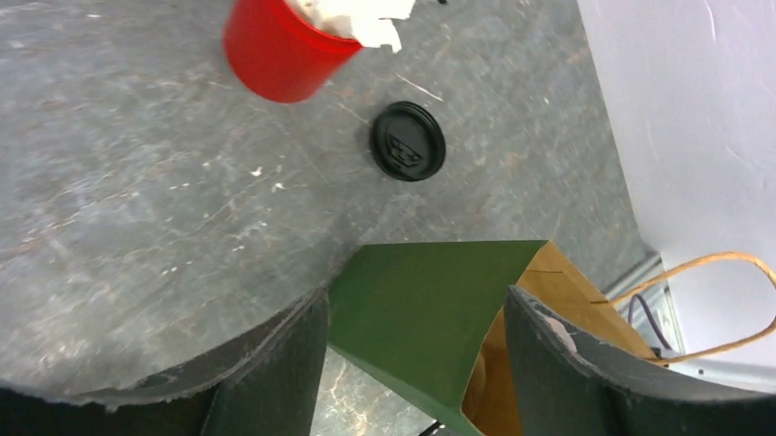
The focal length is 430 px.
- L/R offset from the gripper to the red cup seen at (285,57): 11 centimeters to the left
- the lid seen at (408,139) offset left or right of the jaws: 1 centimeter to the left
- the bag seen at (417,293) depth along approach from fingertips: 9 centimeters
- jaw tips to the red cup seen at (285,57) forward along the gripper's axis: 26 centimeters
- tool tip to the lid seen at (408,139) along axis: 33 centimeters
